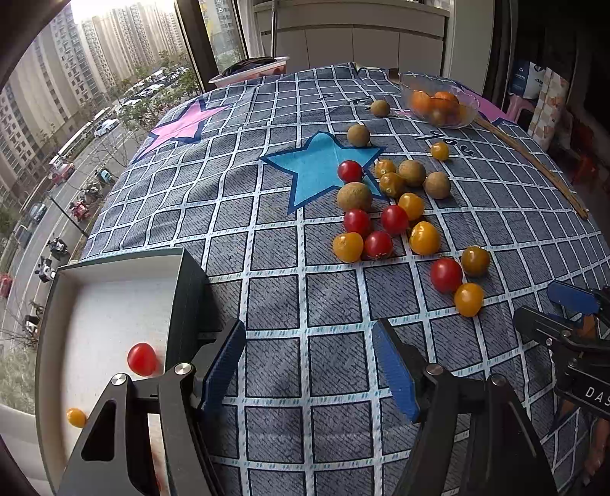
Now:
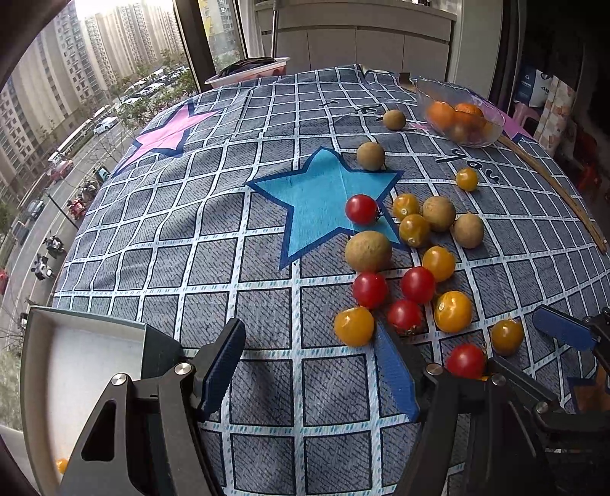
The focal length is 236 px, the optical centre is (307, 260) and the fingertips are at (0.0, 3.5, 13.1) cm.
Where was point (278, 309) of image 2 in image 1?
[287, 240]
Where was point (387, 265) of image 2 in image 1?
[370, 208]
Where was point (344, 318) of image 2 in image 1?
[339, 238]
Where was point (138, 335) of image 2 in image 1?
[171, 267]
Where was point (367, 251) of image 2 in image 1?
[352, 194]
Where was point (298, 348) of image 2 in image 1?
[303, 266]
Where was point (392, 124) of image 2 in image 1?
[378, 112]
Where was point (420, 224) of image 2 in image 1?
[395, 178]
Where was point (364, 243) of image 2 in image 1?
[350, 189]
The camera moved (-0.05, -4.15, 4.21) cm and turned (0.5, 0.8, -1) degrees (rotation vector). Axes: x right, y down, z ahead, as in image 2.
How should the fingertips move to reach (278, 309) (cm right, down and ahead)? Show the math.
Match in image 1: (287, 240)
Lens distortion: small
With the camera's turn undone = (287, 240) rotated by (-0.5, -0.8, 1) degrees = (284, 242)
Shift in y = 242 - 309 = -67 px
Pixels from centre = 242 - 260 = -18 px
Depth = (focal length * move down - pixels from centre * move ahead) / shift = (236 * (-4.15) - (-18) * 4.21) / (-67) = (-979.4 - (-75.78)) / (-67) = -903.62 / (-67) = 13.5 cm
Right of the camera = (x - centre x) * depth / focal length = (278 - 307) * 13.5 / 236 = -1.7 cm
Down from the camera = (y - centre y) * depth / focal length = (309 - 260) * 13.5 / 236 = 2.8 cm
From the fingertips = (right, down, depth) - fingertips = (-1.7, 2.8, 13.5) - (0.0, 3.5, 13.1) = (-1.7, -0.7, 0.4) cm
Between the fingers? maybe
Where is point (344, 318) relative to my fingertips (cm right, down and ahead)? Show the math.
Match in image 1: (339, 238)
Lens distortion: small
With the camera's turn undone = (339, 238) rotated by (-0.5, -0.8, 1) degrees = (336, 241)
Shift in y = 241 - 318 = -77 px
Pixels from centre = 241 - 260 = -19 px
Depth = (focal length * move down - pixels from centre * move ahead) / shift = (236 * (-4.15) - (-19) * 4.21) / (-77) = (-979.4 - (-79.99)) / (-77) = -899.41 / (-77) = 11.7 cm
Right of the camera = (x - centre x) * depth / focal length = (344 - 307) * 11.7 / 236 = 1.8 cm
Down from the camera = (y - centre y) * depth / focal length = (318 - 260) * 11.7 / 236 = 2.9 cm
From the fingertips = (right, down, depth) - fingertips = (1.8, 2.9, 11.7) - (0.0, 3.5, 13.1) = (1.8, -0.6, -1.4) cm
Between the fingers? yes
